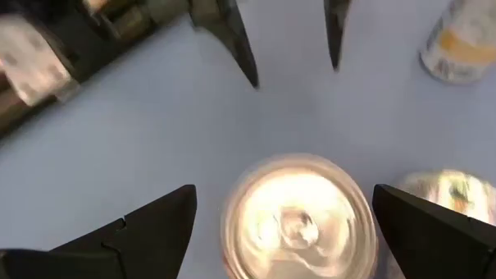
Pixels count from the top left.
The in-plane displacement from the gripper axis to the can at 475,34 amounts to 0.152 m right and 0.070 m up.
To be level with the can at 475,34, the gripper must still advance 0.120 m.
